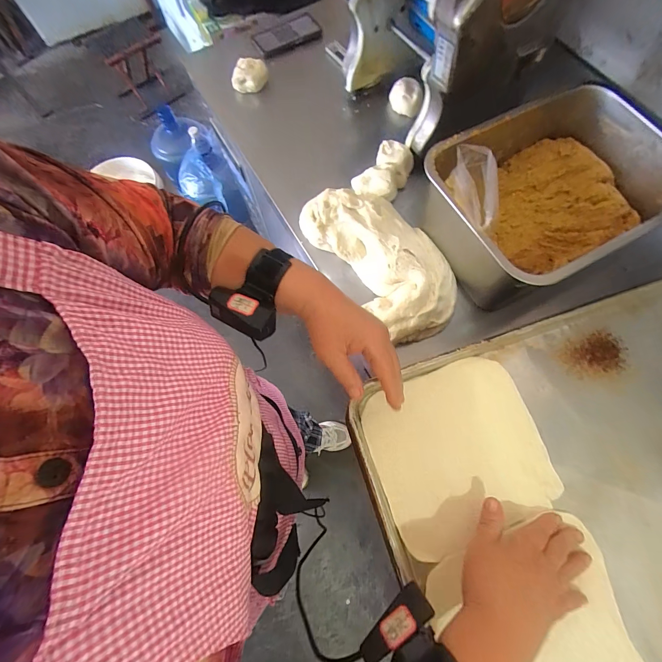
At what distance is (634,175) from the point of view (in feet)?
1.751

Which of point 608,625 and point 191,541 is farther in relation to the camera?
point 608,625

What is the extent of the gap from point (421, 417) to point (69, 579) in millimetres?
340

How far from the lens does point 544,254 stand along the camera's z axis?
54.2 centimetres

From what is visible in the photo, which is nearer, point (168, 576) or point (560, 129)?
point (168, 576)

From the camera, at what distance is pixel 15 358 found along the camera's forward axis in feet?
0.512

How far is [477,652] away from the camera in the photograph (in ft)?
0.791

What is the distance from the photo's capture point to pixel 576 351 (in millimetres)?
421

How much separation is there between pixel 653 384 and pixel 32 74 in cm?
298.4

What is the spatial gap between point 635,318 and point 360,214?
0.427m

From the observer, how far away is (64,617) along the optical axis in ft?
0.455

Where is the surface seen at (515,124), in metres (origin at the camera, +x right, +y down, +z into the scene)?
(0.300, -0.337, 0.528)

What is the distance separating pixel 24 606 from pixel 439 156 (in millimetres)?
600

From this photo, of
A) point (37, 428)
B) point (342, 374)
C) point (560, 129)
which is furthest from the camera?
point (560, 129)

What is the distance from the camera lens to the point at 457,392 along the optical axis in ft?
1.312

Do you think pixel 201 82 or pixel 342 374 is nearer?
pixel 342 374

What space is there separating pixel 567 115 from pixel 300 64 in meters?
0.606

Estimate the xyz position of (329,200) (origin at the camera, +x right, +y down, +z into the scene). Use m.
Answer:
(-0.003, -0.237, 0.590)

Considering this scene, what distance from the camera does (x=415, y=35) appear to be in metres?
0.662

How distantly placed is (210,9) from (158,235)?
1.059 meters

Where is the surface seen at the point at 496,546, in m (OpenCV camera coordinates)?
(0.154, 0.201, 0.302)

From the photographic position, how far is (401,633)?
0.270 meters

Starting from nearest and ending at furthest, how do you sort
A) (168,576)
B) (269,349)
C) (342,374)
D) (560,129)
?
(168,576) → (342,374) → (560,129) → (269,349)
